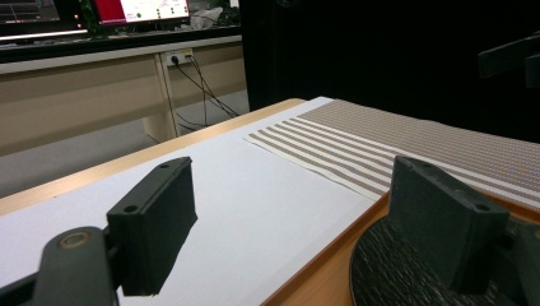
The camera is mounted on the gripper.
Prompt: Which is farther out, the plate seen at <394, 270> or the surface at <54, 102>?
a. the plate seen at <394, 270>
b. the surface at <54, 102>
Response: b. the surface at <54, 102>

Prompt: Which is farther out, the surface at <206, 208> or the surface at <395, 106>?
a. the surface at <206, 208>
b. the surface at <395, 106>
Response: b. the surface at <395, 106>

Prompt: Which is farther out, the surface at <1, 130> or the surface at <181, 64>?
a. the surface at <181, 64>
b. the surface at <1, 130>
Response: a. the surface at <181, 64>

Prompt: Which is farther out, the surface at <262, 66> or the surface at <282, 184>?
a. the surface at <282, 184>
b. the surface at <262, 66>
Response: b. the surface at <262, 66>

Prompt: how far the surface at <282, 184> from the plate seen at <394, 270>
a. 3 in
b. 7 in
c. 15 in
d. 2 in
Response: b. 7 in

